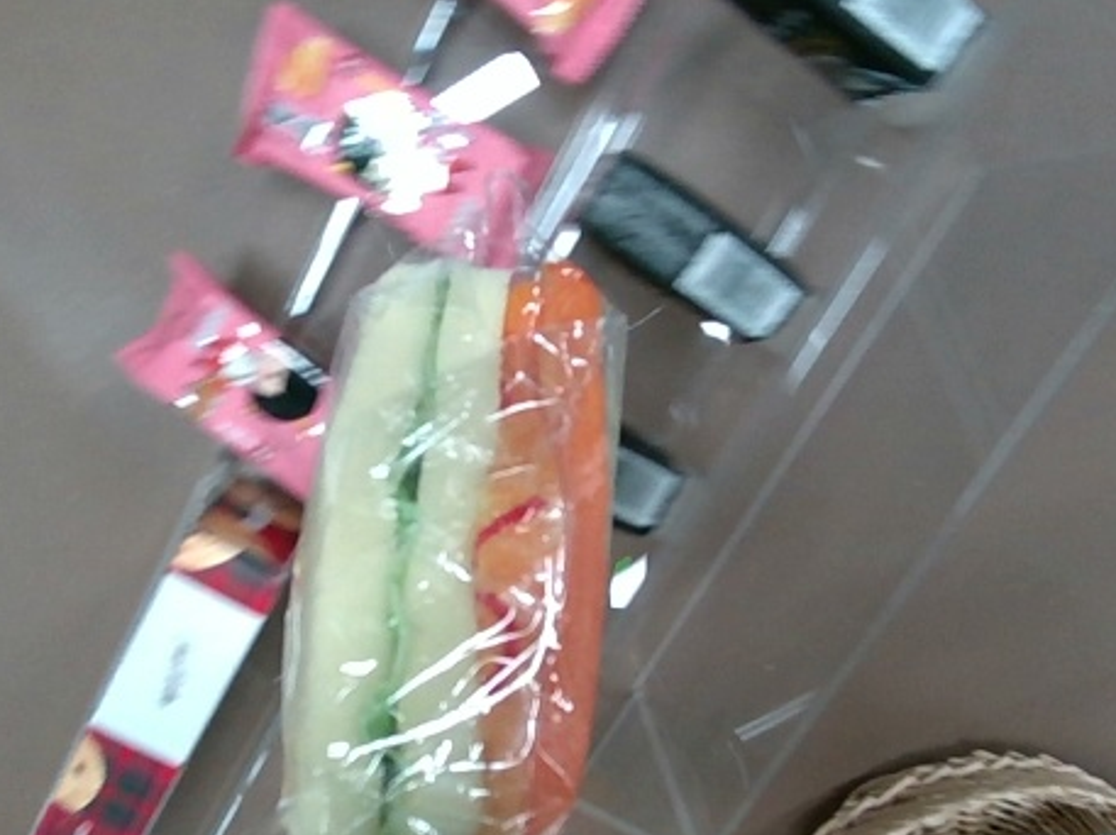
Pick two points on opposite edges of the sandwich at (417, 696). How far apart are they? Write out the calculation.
True size ≈ 4.4 cm
Opposite edges: (285, 688), (595, 709)
Size in pixels = √((595 - 285)² + (709 - 688)²) = 311 px
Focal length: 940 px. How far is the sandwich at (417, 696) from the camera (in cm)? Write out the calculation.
Distance = focal length · true size / size in pixels = 940 · 4.4 / 311 = 13.3 cm
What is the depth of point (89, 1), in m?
0.399
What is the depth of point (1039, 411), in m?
0.442
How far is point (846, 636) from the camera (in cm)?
47.5
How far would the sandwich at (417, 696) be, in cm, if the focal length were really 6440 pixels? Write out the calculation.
Distance = focal length · true size / size in pixels = 6440 · 4.4 / 311 = 91.1 cm
